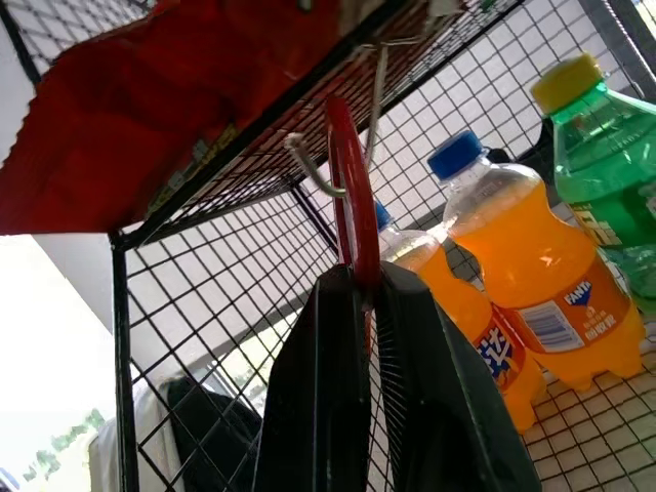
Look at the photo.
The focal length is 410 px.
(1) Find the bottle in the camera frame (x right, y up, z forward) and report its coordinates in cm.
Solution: (12.6, -3.8, 20.4)
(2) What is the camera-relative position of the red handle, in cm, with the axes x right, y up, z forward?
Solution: (0.8, -0.2, 8.7)
